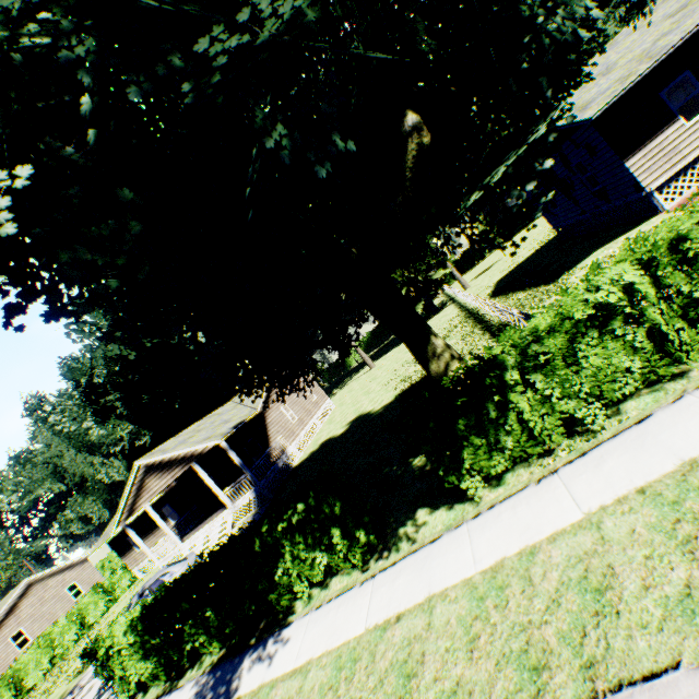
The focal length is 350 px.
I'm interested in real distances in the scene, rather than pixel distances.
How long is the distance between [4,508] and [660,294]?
105984 mm

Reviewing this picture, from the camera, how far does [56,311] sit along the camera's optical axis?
383cm

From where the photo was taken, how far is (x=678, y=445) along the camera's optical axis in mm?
4633

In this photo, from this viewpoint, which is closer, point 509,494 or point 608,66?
point 509,494

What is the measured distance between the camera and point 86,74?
8.87 feet

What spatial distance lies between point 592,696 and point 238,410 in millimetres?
24693

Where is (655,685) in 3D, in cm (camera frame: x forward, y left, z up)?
(294, -257, -282)

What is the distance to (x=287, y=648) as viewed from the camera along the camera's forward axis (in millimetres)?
6992

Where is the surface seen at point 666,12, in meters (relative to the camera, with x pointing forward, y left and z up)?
(13.70, -12.44, 13.21)

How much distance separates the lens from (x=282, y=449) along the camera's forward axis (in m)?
25.0

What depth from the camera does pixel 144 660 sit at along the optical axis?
9672 mm

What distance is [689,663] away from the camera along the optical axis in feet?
9.52

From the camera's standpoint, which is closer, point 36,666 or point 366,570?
point 366,570

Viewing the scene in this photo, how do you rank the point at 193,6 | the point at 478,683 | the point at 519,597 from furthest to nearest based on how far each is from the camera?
the point at 519,597 → the point at 478,683 → the point at 193,6

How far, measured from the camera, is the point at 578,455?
575 centimetres

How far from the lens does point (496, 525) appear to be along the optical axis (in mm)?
5746

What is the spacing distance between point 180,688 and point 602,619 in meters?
10.3

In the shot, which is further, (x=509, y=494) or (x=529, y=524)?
(x=509, y=494)

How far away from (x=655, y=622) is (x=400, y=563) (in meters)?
4.22

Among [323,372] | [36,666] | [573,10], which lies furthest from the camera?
[323,372]

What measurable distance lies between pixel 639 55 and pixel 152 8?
17428 mm

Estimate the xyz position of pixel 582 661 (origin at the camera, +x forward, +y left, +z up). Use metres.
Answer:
(3.42, -2.28, -3.05)

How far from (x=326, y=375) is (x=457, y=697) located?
6474 cm
